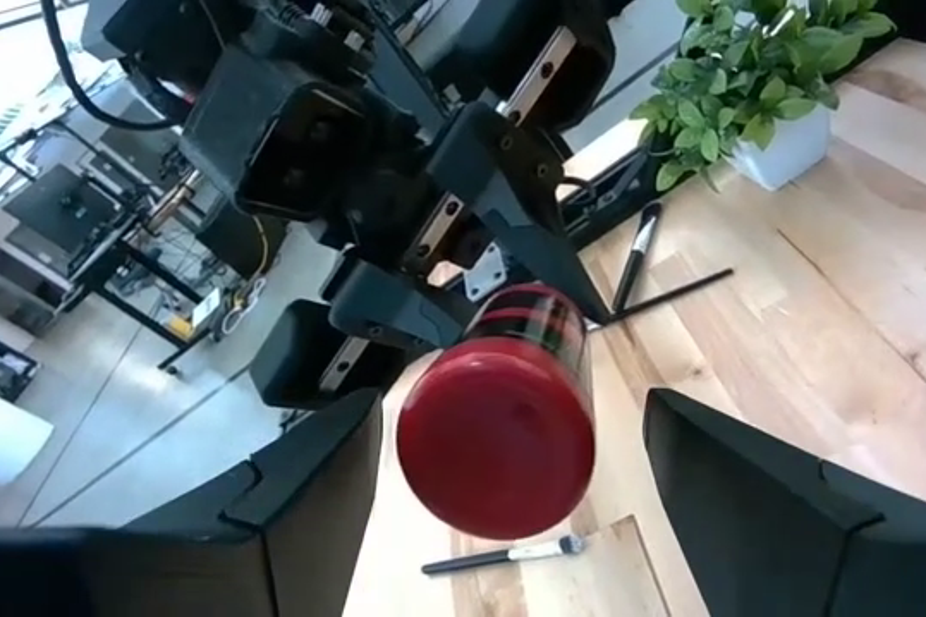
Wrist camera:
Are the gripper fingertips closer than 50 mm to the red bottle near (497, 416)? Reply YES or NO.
YES
